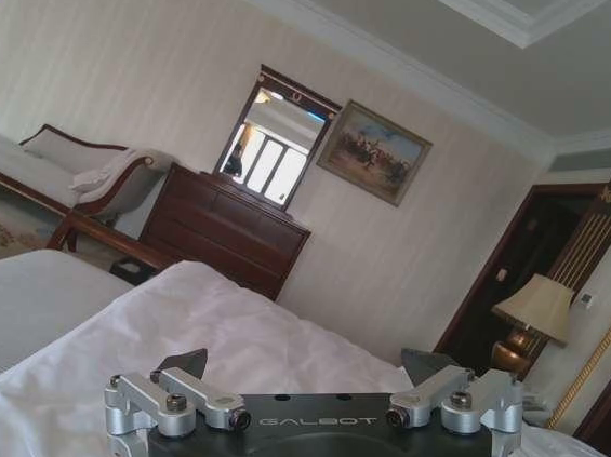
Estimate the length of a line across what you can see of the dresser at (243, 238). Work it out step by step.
Actual size ≈ 115.1 cm
Edge pixels: (158, 198), (294, 262)
Size in pixels = √((294 - 158)² + (262 - 198)²) = 150 px
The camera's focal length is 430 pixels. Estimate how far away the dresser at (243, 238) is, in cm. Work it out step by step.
Distance = focal length · actual size / size in pixels = 430 · 115.1 / 150 = 330.0 cm
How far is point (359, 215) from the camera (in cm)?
372.6
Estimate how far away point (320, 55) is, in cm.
351.4
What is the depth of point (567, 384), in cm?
236.8
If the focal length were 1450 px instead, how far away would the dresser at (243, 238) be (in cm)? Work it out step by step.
Distance = focal length · actual size / size in pixels = 1450 · 115.1 / 150 = 1112.6 cm
